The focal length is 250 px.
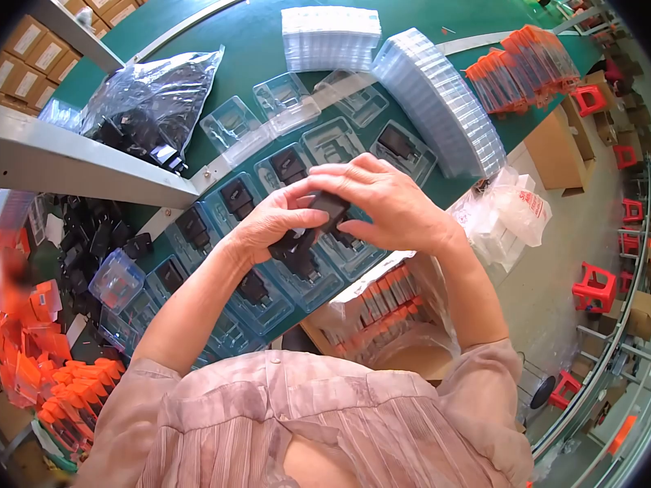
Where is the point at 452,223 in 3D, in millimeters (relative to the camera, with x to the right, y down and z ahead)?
(131, -22, 233)

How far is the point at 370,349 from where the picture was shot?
88.1 centimetres

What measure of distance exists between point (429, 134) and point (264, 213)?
36.4 centimetres

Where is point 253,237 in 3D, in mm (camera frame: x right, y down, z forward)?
(-81, -8, 275)

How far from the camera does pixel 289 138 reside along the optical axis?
0.420 metres

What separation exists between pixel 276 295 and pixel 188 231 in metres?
0.195

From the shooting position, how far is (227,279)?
11.15 inches

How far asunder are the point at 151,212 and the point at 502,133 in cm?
97.6

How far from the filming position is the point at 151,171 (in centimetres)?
25.3

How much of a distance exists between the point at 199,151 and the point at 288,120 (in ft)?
0.578

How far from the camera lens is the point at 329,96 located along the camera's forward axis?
1.347 feet

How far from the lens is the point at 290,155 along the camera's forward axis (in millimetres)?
397

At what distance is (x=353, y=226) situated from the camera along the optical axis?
0.274 meters

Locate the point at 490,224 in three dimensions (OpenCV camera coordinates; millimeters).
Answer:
(915, -117, 1164)

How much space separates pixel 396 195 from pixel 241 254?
7.27 inches

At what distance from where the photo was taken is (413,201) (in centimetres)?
23.0

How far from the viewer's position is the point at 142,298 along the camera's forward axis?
398 mm

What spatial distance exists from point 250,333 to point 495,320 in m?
0.403
